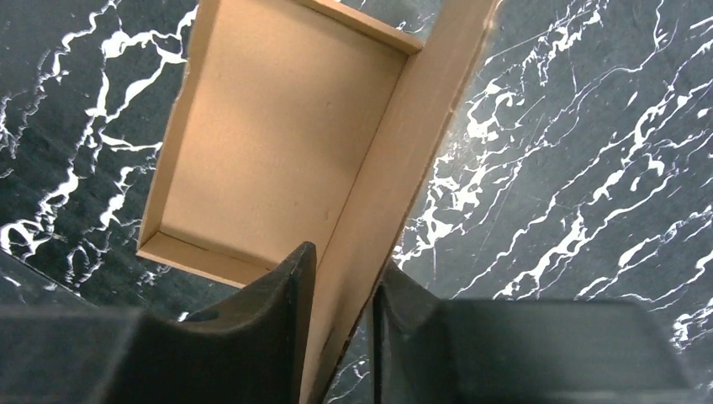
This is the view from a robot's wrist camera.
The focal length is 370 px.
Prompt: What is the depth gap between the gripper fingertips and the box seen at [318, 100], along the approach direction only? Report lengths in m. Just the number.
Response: 0.139

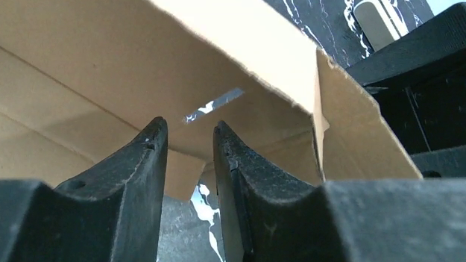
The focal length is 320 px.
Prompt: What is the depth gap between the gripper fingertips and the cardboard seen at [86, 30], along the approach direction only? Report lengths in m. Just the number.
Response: 0.020

